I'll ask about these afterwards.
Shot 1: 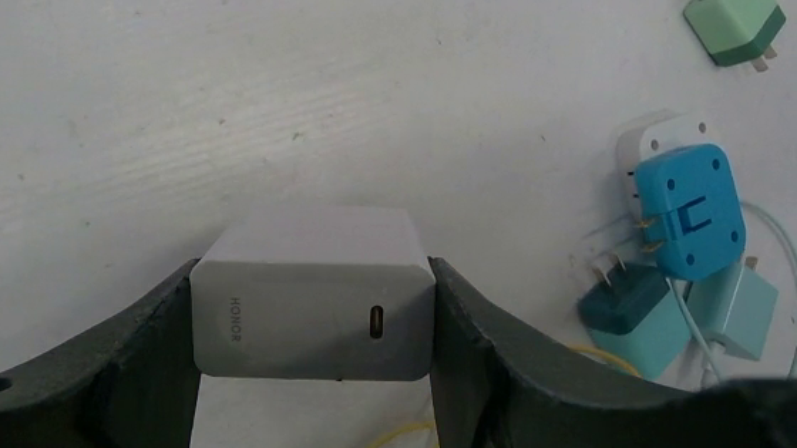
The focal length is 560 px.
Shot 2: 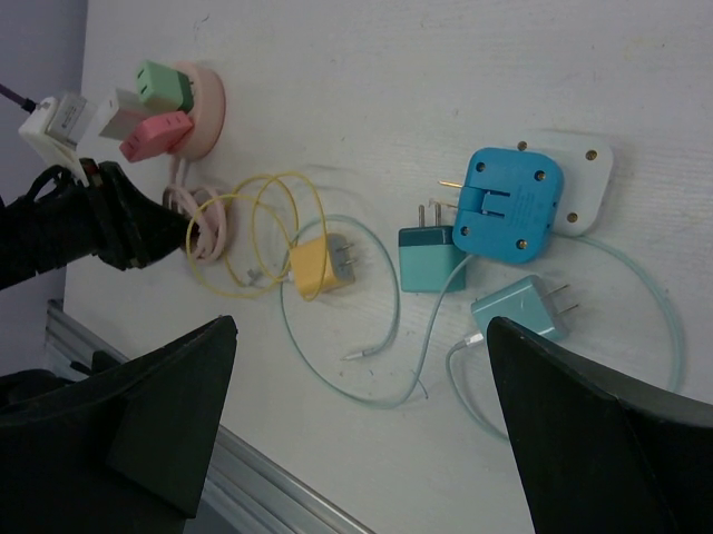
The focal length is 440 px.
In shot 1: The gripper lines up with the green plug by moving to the right.
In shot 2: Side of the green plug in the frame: left.
